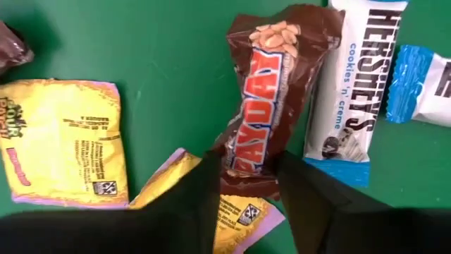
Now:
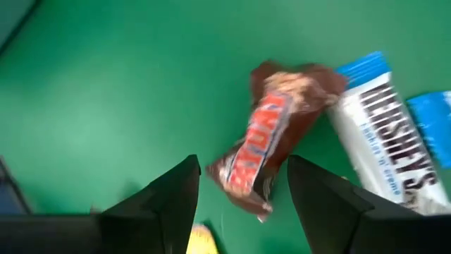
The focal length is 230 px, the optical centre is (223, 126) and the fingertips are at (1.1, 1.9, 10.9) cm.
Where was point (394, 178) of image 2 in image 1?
[343, 112]
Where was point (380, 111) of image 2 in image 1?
[376, 38]
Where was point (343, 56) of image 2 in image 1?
out of view
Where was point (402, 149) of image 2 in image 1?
[367, 87]
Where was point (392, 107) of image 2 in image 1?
[387, 40]
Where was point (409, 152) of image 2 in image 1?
[371, 93]
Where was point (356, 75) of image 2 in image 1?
out of view
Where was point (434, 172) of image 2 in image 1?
[375, 121]
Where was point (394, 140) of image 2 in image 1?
[368, 75]
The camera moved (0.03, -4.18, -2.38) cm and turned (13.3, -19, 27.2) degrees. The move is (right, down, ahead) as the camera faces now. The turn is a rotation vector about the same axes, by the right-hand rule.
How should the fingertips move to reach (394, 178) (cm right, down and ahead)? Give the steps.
Same point in image 1: (343, 112)
Lens distortion: small
Without the rotation = (343, 112) rotated by (-13.3, 19, -27.2) degrees = (445, 79)
Disparity in y = 79 - 178 = -99 px
Pixels from centre = 79 - 126 = -47 px
Depth = (focal length * move down - pixels from centre * move ahead) / disparity = (230 * (-4.18) - (-47) * (-2.38)) / (-99) = (-961.4 - 111.86) / (-99) = -1073.26 / (-99) = 10.8 cm
Right of the camera = (x - centre x) * depth / focal length = (394 - 223) * 10.8 / 230 = 8.0 cm
Down from the camera = (y - centre y) * depth / focal length = (178 - 126) * 10.8 / 230 = 2.4 cm
From the fingertips = (right, down, depth) - fingertips = (8.0, 2.4, 10.8) - (1.1, 1.9, 10.9) = (6.9, 0.5, -0.1) cm
Would the fingertips close on that exact spot? no
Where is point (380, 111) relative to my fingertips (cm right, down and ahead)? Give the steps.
Same point in image 1: (376, 38)
Lens distortion: small
Without the rotation = (376, 38) rotated by (-13.3, 19, -27.2) degrees = (427, -10)
Disparity in y = -10 - 111 = -121 px
Pixels from centre = -10 - 126 = -136 px
Depth = (focal length * move down - pixels from centre * move ahead) / disparity = (230 * (-4.18) - (-136) * (-2.38)) / (-121) = (-961.4 - 323.68) / (-121) = -1285.08 / (-121) = 10.6 cm
Right of the camera = (x - centre x) * depth / focal length = (380 - 223) * 10.6 / 230 = 7.2 cm
Down from the camera = (y - centre y) * depth / focal length = (111 - 126) * 10.6 / 230 = -0.7 cm
From the fingertips = (right, down, depth) - fingertips = (7.2, -0.7, 10.6) - (1.1, 1.9, 10.9) = (6.1, -2.6, -0.3) cm
Would the fingertips close on that exact spot? no
